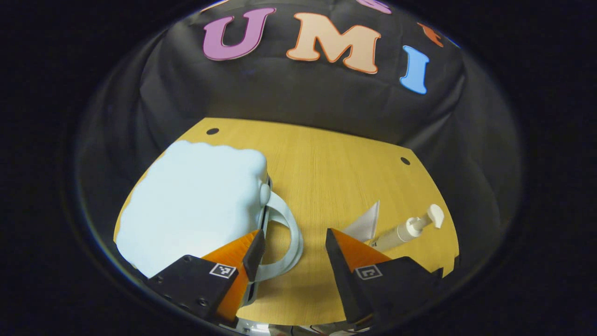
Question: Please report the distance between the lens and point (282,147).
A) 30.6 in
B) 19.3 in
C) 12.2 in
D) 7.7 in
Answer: B

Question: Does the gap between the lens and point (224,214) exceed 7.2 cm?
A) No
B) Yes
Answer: B

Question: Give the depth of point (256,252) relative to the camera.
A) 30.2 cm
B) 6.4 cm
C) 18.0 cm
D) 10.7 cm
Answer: D

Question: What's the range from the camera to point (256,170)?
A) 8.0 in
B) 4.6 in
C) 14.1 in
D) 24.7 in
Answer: A

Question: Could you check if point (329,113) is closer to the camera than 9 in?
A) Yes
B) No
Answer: B

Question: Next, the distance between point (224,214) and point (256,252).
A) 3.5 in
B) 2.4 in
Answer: B

